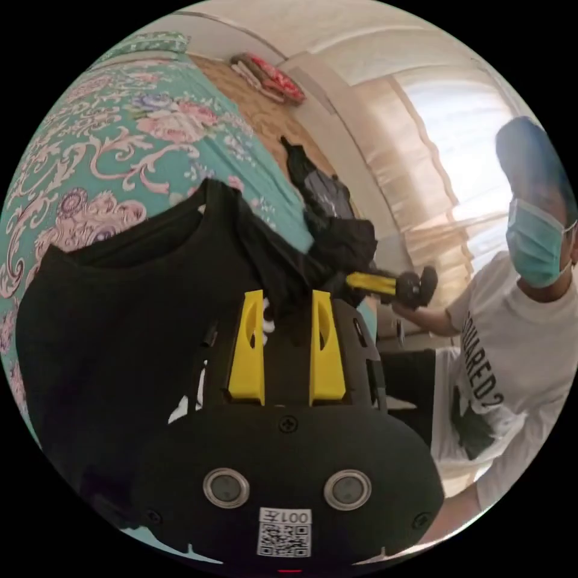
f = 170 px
Out of the point at (x=184, y=332) and the point at (x=438, y=261), which is closer in? -> The point at (x=184, y=332).
How far from the camera would you say the point at (x=249, y=279) is? -> 23.4 centimetres.
Would you say the point at (x=323, y=192) lies more than 40 centimetres from where the camera is? -> Yes.
For this image, determine the depth of the point at (x=334, y=427). -> 4.4 centimetres.
